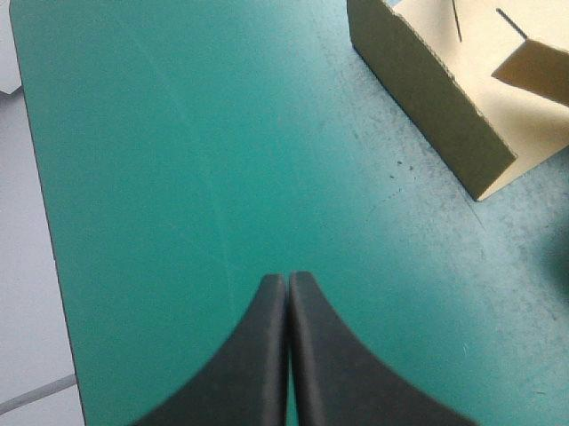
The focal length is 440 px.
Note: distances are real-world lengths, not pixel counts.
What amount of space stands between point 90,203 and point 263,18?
0.269 meters

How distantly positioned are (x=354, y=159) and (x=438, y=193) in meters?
0.075

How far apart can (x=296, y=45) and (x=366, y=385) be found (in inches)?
15.50

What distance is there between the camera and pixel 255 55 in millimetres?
437

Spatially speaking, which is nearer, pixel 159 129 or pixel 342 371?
pixel 342 371

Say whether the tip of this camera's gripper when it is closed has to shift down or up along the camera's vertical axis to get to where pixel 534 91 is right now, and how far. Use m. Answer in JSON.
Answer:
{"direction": "up", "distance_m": 0.104}

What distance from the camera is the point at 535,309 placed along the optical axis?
1.032 ft

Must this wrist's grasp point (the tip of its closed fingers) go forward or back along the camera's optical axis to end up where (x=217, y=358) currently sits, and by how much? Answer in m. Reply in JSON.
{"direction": "back", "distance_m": 0.041}

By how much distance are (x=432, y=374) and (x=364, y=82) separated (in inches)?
9.63

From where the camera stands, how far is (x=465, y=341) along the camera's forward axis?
32.7cm

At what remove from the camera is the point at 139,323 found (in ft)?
1.414

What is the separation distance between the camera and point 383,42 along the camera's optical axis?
12.87 inches

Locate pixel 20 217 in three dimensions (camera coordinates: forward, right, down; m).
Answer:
(1.742, -1.023, 0.105)

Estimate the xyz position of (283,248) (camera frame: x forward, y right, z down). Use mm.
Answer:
(390, 2, 52)

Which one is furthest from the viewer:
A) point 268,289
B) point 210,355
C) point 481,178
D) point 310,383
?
point 210,355

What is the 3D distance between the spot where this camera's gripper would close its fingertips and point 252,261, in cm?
28.2

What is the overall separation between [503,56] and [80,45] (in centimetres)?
45.5

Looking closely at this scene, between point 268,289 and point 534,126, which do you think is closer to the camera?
point 268,289

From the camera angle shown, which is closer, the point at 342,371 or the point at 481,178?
the point at 342,371

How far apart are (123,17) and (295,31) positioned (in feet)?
0.715

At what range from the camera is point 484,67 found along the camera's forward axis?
356 mm

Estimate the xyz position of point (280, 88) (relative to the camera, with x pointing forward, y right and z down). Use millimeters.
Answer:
(421, 0, -99)

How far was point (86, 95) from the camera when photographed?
0.510 meters

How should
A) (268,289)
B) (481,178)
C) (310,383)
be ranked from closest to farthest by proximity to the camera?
(310,383) → (268,289) → (481,178)

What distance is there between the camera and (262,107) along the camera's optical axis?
42.4 cm

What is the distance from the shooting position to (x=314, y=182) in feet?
1.284

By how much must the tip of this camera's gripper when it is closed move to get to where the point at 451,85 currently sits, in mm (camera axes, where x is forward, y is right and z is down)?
(146, 101, -95)
